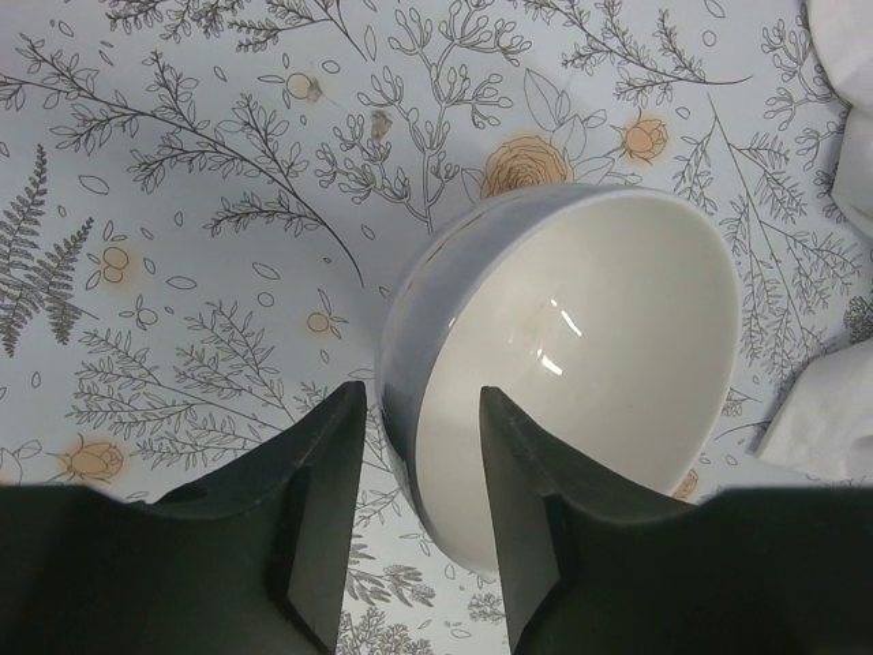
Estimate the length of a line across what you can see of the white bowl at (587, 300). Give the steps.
Real size ≈ 10.9 cm
Edge pixels: (387, 433), (736, 276)
Apparent size = √((736 - 387)² + (433 - 276)²) = 383 px
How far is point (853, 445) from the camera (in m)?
0.275
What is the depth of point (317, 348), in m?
0.221
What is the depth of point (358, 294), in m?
0.219
